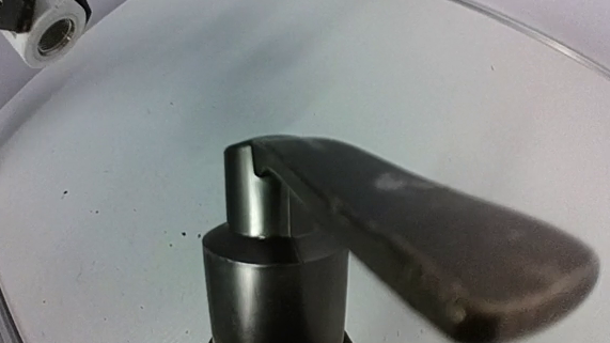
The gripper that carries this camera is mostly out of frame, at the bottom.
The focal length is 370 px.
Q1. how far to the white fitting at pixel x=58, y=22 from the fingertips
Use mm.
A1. 159 millimetres.

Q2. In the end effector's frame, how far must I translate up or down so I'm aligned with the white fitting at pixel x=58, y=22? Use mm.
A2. Up by 79 millimetres.

